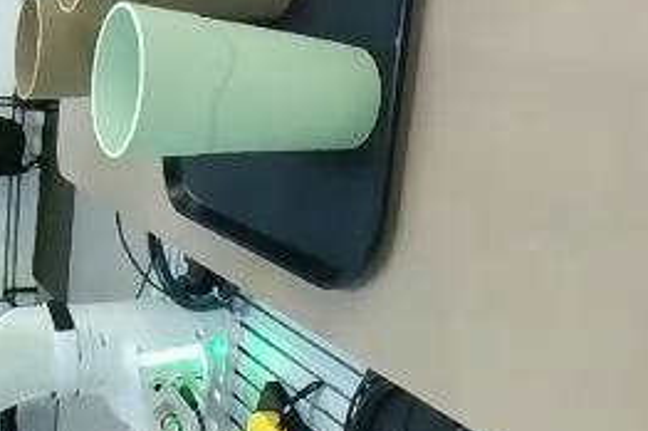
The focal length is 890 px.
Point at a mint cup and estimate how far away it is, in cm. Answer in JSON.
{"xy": [236, 85], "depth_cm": 47.8}
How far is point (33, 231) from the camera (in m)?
4.71
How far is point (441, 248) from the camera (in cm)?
49.5
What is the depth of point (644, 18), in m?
0.36
